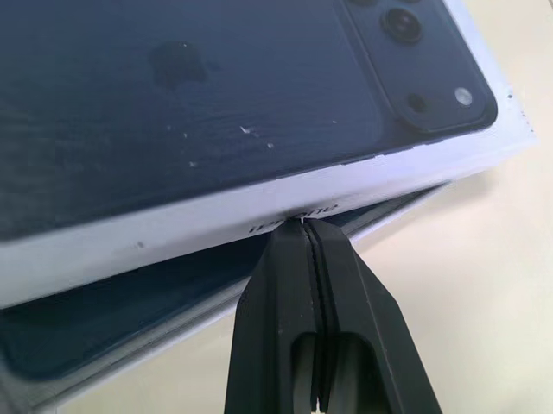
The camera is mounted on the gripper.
Prompt: Can you tell if the white box located at (x=130, y=366) is closer to the camera than the spot at pixel (x=38, y=148)?
Response: No

Prompt: distance from camera to the spot at pixel (x=164, y=115) (centimetres)?
Response: About 8.4 cm from the camera.

Prompt: Which is at less depth: the spot at pixel (x=431, y=69) or the spot at pixel (x=143, y=112)?
Response: Closer: the spot at pixel (x=143, y=112)

Prompt: I want to know how far the spot at pixel (x=164, y=115) is from the white box located at (x=130, y=366). (in centimetres)
Response: Somewhere around 7.5 cm.

Prompt: Give the depth of the spot at pixel (x=265, y=134) relative to the camera. (in centimetres)
Response: That's 9.0 cm.

Prompt: the depth at the spot at pixel (x=448, y=104) (centimetres)?
Response: The depth is 11.4 cm.

Prompt: Tell me if the spot at pixel (x=213, y=220) is nearer to the camera than 5 cm.
Response: No

Prompt: what's the real distance the spot at pixel (x=448, y=104) to the spot at pixel (x=38, y=148)
(in centimetres)
Response: About 11.9 cm apart.

